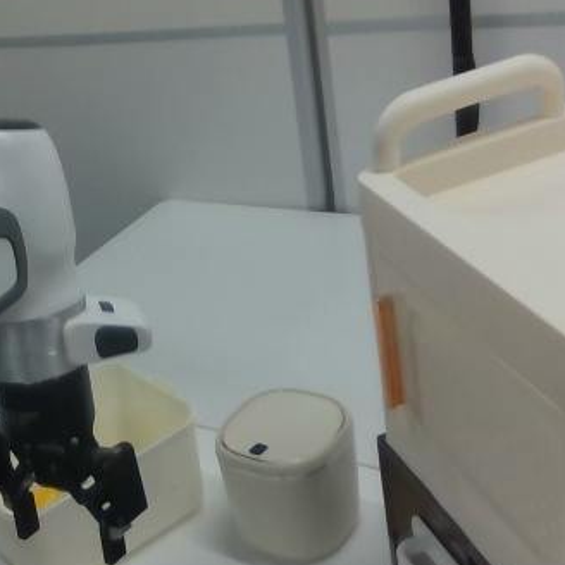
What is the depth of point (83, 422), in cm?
78.8
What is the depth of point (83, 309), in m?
0.761
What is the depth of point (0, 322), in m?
0.732
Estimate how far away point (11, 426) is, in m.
0.783
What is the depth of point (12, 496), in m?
0.861
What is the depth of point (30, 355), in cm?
74.1
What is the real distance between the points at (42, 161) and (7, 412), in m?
0.190
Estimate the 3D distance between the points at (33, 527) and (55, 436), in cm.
14.0
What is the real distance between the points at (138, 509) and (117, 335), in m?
0.139
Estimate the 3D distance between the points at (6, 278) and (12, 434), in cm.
14.8
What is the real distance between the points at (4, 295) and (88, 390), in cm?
13.5
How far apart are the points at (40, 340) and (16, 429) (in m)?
0.080
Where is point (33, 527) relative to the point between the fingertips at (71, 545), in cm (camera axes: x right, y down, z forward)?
-3.4, -1.1, 2.5
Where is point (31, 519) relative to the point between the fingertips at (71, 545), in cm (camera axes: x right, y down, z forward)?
-3.5, -1.9, 2.2
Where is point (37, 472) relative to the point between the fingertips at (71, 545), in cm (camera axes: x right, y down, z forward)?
-2.5, -6.2, -3.3
